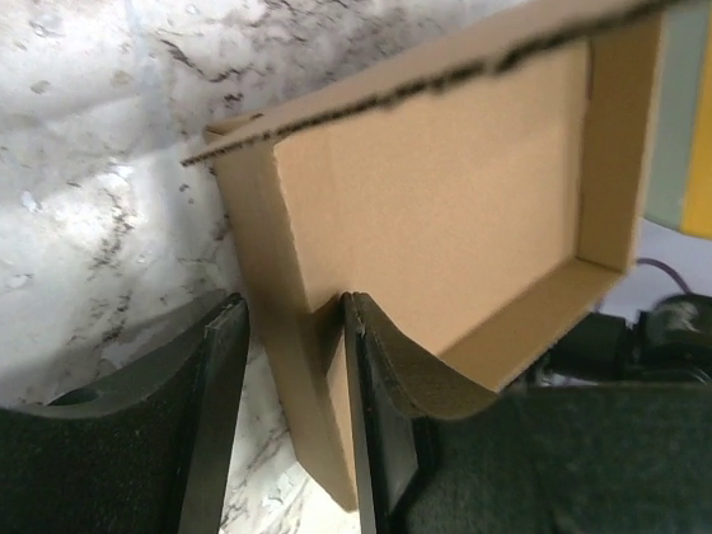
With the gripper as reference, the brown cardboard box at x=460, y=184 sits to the right.
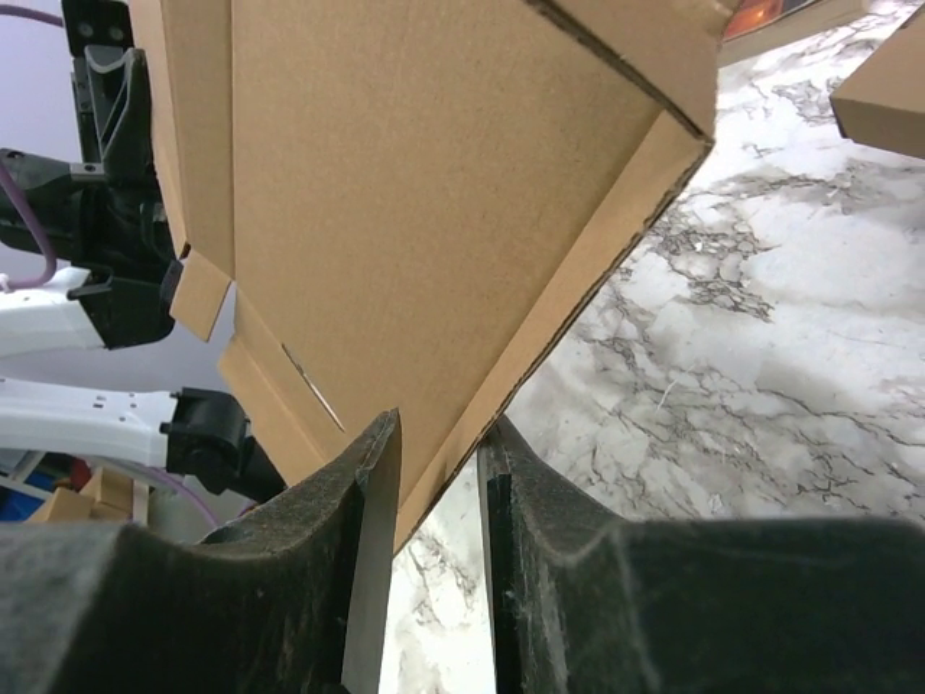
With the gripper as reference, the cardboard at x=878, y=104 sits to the right.
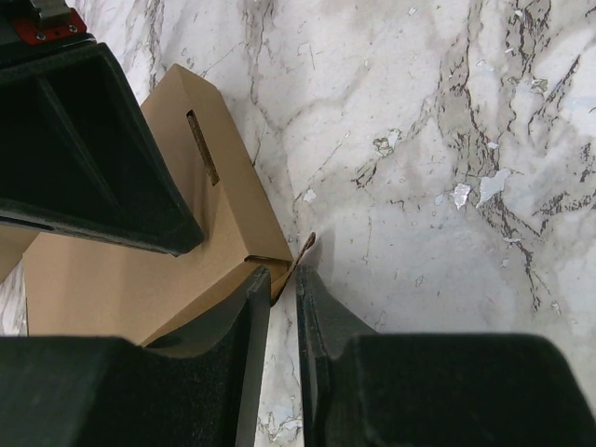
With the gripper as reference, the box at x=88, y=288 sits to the left.
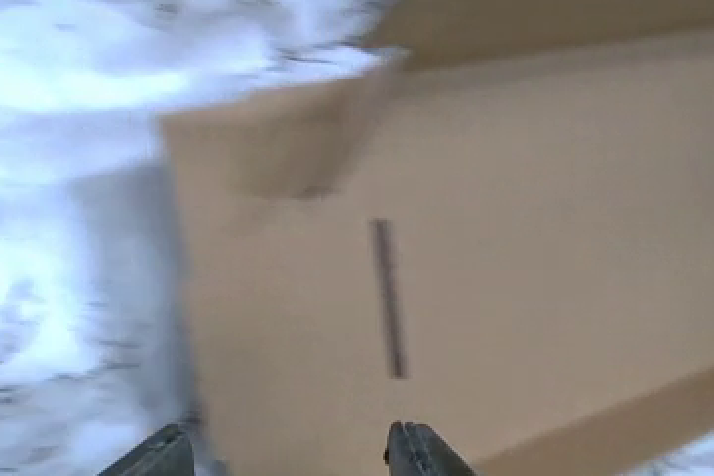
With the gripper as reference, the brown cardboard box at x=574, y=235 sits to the right.
